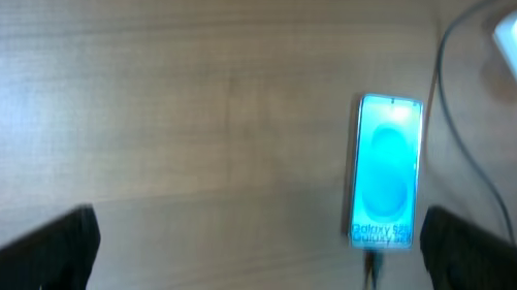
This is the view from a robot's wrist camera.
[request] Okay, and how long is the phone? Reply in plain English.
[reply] Probably 15.1 cm.
